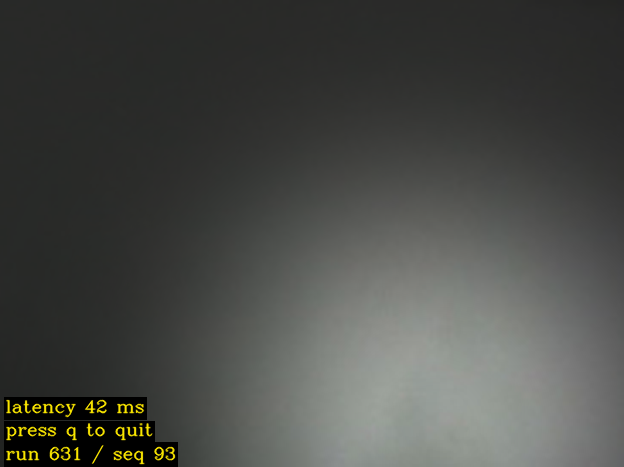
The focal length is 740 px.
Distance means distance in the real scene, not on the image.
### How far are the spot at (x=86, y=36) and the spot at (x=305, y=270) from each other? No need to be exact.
109 millimetres

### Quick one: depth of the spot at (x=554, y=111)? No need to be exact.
254 millimetres

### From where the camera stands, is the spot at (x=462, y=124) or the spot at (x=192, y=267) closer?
The spot at (x=192, y=267)

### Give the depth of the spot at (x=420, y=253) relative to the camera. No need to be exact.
191 millimetres

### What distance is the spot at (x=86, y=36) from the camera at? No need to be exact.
225 millimetres

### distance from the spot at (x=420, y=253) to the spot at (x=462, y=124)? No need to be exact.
63 millimetres

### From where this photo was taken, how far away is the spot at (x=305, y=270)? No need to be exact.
177 millimetres

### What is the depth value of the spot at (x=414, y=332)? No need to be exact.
172 millimetres

